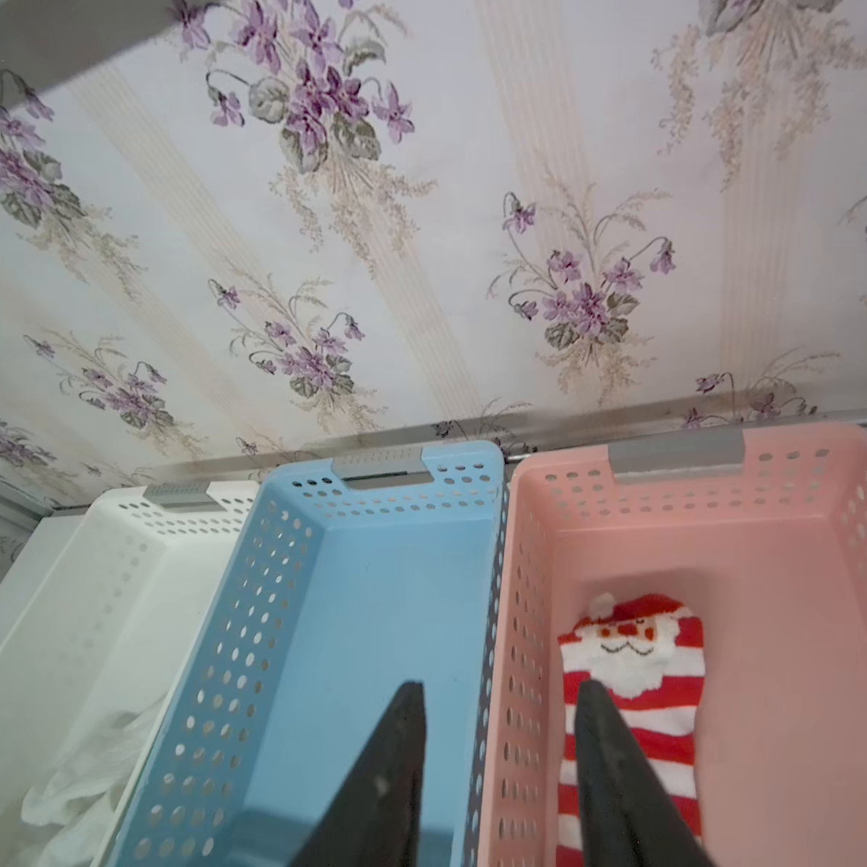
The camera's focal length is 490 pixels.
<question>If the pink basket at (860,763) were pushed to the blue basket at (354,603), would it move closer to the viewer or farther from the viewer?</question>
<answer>farther</answer>
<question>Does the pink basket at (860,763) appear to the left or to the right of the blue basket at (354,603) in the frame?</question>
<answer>right</answer>
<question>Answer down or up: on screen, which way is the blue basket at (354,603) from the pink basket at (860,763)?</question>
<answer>up</answer>
